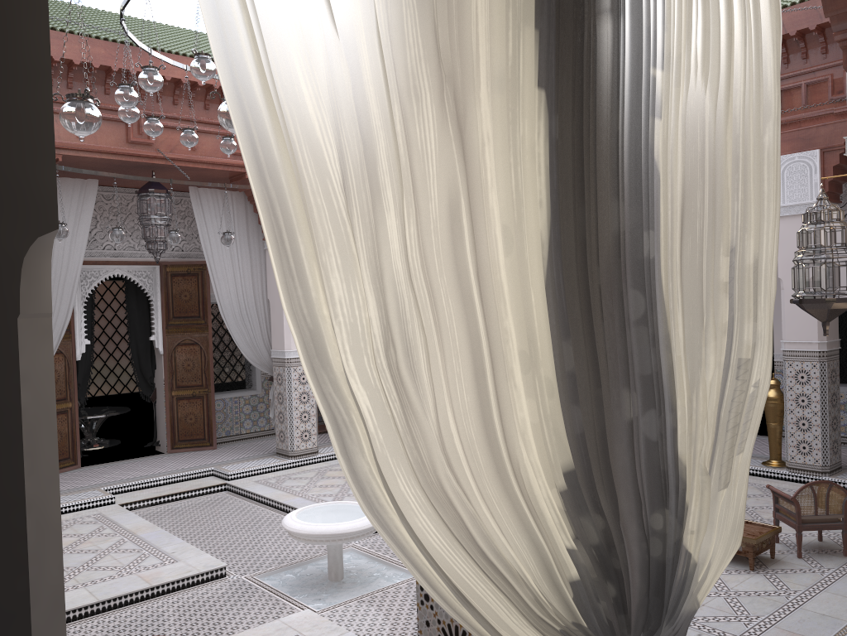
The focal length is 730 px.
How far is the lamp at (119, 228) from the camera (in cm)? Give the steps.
Edges: (114, 178), (125, 237)
Physical span ≈ 30.6 cm
Span in the image = sqrt((125 - 114)^2 + (237 - 178)^2) = 60 px
Distance from the camera = focal length * physical span / span in the image = 730 * 30.6 / 60 = 372.3 cm
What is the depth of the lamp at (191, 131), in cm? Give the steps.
Edges: (185, 70), (196, 145)
Physical span ≈ 33.4 cm
Span in the image = sqrt((196 - 185)^2 + (145 - 70)^2) = 76 px
Distance from the camera = focal length * physical span / span in the image = 730 * 33.4 / 76 = 320.8 cm
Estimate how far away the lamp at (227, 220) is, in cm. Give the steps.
Edges: (224, 189), (231, 245)
Physical span ≈ 31.7 cm
Span in the image = sqrt((231 - 224)^2 + (245 - 189)^2) = 56 px
Distance from the camera = focal length * physical span / span in the image = 730 * 31.7 / 56 = 413.2 cm
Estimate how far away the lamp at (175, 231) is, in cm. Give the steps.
Edges: (171, 180), (172, 244)
Physical span ≈ 35.3 cm
Span in the image = sqrt((172 - 171)^2 + (244 - 180)^2) = 64 px
Distance from the camera = focal length * physical span / span in the image = 730 * 35.3 / 64 = 402.6 cm
